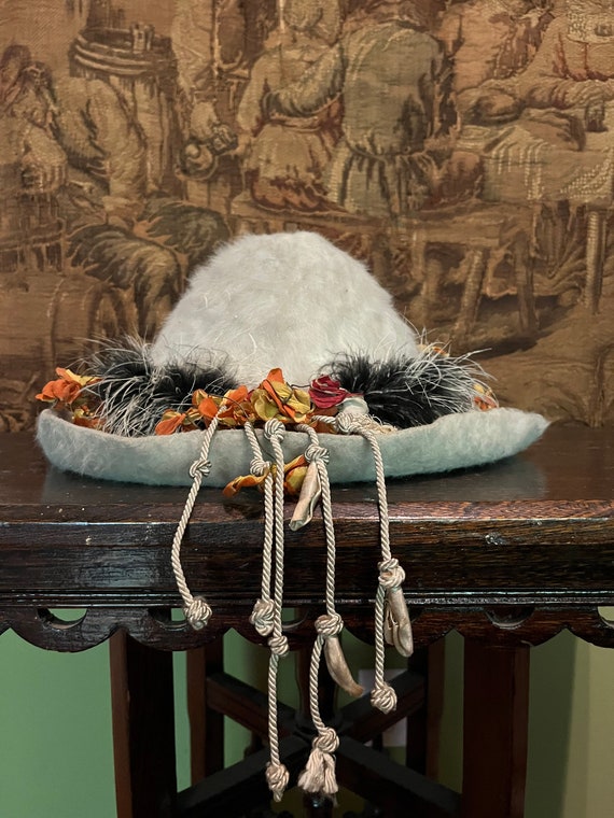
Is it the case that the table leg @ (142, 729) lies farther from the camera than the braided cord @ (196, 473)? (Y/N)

Y

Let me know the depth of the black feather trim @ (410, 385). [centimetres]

74.1 cm

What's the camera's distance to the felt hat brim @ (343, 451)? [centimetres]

67.3 cm

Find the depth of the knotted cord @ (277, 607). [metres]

0.603 m

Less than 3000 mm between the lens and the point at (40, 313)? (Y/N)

Y

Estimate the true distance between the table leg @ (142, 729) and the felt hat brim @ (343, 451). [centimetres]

34.6 cm

